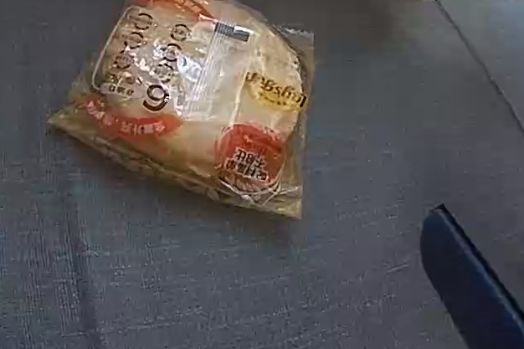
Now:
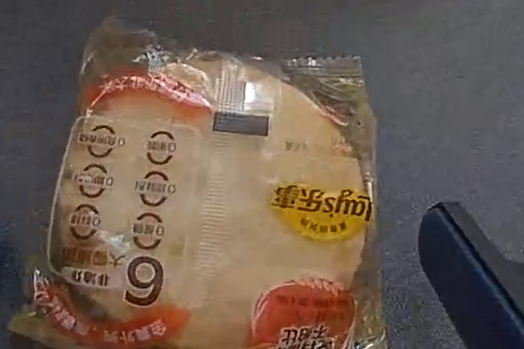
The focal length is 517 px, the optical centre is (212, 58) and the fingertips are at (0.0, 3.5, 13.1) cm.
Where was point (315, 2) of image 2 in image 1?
out of view
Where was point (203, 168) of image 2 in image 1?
[204, 49]
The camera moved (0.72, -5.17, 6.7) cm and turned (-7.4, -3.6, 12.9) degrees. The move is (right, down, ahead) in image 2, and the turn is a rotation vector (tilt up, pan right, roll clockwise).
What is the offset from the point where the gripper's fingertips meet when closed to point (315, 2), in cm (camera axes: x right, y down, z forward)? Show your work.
Match in image 1: out of view, so can't triangulate
Depth by eye: about 17.1 cm
Right of the camera = (x - centre x) * depth / focal length = (315 - 212) * 17.1 / 517 = 3.4 cm
Down from the camera = (y - centre y) * depth / focal length = (2 - 58) * 17.1 / 517 = -1.9 cm
Offset = (right, down, depth) - fingertips = (3.4, -1.9, 17.1) - (0.0, 3.5, 13.1) = (3.4, -5.4, 4.0) cm
If I closed now, would that point be between the fingertips? no
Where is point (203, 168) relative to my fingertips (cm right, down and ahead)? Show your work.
Match in image 1: (204, 49)
Lens distortion: small
Without the rotation = (204, 49) rotated by (7.4, 3.6, -12.9) degrees = (227, -19)
Parallax in y = -19 - 168 = -187 px
Pixels from centre = -19 - 58 = -77 px
Depth = (focal length * move down - pixels from centre * move ahead) / parallax = (517 * (-5.17) - (-77) * 6.7) / (-187) = (-2672.89 - (-515.9)) / (-187) = -2156.99 / (-187) = 11.5 cm
Right of the camera = (x - centre x) * depth / focal length = (203 - 212) * 11.5 / 517 = -0.2 cm
Down from the camera = (y - centre y) * depth / focal length = (168 - 58) * 11.5 / 517 = 2.4 cm
Offset = (right, down, depth) - fingertips = (-0.2, 2.4, 11.5) - (0.0, 3.5, 13.1) = (-0.2, -1.1, -1.6) cm
If I closed now, would that point be between the fingertips? maybe
